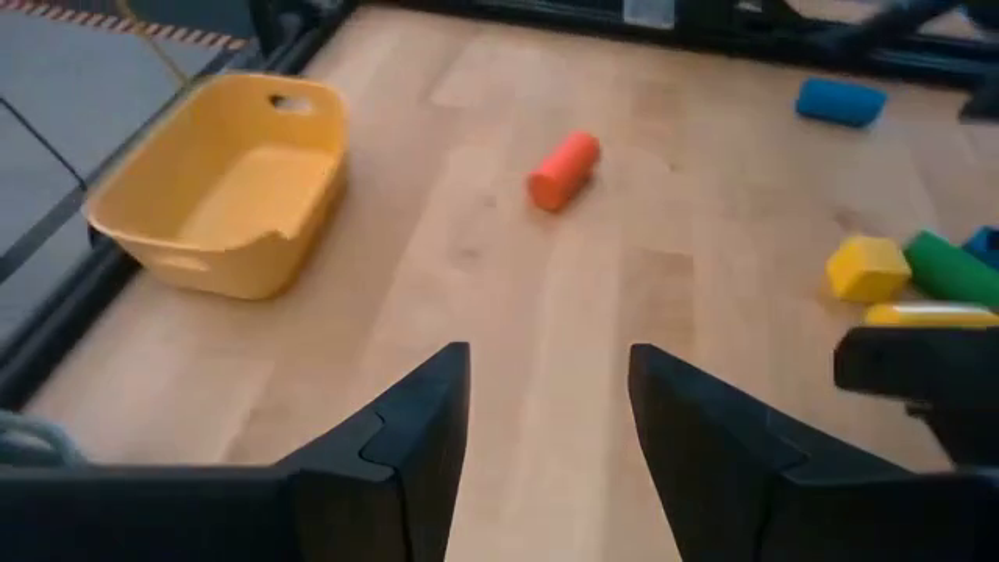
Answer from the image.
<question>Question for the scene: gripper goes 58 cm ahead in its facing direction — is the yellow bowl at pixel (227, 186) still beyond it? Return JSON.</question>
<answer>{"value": false}</answer>
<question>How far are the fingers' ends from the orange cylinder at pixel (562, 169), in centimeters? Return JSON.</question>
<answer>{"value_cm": 26.3}</answer>
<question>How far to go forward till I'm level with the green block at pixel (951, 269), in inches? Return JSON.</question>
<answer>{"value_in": 8.0}</answer>
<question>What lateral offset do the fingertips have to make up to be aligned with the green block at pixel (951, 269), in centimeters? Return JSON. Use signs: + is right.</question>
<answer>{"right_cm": 27.1}</answer>
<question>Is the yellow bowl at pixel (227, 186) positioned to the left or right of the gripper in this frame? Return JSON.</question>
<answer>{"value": "left"}</answer>
